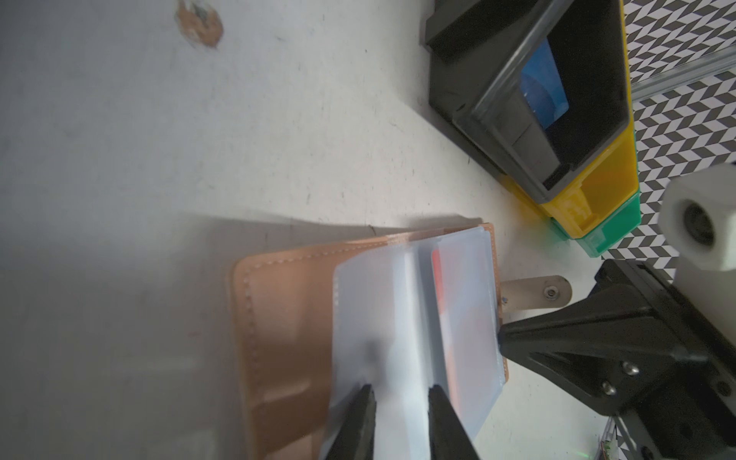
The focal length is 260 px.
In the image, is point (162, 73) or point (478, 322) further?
point (478, 322)

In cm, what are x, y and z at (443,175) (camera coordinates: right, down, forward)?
(3.2, -3.9, 15.0)

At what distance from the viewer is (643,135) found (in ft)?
2.168

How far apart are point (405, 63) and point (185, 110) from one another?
0.106 m

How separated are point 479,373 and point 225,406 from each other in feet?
0.434

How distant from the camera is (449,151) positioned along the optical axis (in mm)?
157

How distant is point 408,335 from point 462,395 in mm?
53

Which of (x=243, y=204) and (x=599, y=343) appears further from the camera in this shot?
(x=599, y=343)

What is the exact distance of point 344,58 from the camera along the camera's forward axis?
0.344 ft

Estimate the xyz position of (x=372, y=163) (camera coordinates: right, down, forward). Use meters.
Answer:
(-0.007, -0.034, 0.112)

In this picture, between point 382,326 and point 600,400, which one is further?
point 600,400

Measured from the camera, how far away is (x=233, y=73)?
7.6 centimetres

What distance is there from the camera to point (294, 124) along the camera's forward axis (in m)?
0.088

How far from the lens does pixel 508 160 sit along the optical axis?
0.143 metres

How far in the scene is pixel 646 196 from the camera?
0.647 metres

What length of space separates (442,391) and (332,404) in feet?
0.123

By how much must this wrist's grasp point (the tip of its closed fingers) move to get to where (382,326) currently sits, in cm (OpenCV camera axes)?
(-0.2, -2.0, 0.9)

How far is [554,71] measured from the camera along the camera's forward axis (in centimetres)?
14.5

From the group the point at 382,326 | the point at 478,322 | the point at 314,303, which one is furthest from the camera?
the point at 478,322

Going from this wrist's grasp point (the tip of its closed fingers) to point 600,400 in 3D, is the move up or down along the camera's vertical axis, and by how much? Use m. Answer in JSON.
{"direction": "down", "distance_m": 0.037}

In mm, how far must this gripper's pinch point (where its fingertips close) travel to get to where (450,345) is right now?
49

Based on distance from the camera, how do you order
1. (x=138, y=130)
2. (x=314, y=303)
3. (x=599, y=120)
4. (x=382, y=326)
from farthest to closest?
(x=599, y=120) > (x=382, y=326) > (x=314, y=303) > (x=138, y=130)

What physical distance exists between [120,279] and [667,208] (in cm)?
20.4

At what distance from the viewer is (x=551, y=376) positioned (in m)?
0.164

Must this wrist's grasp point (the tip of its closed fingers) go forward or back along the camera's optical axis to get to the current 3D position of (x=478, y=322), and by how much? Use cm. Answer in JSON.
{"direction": "forward", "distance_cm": 6.0}

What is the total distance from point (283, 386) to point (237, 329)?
21mm

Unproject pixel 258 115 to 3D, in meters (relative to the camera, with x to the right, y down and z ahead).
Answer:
(-0.041, -0.038, 0.080)
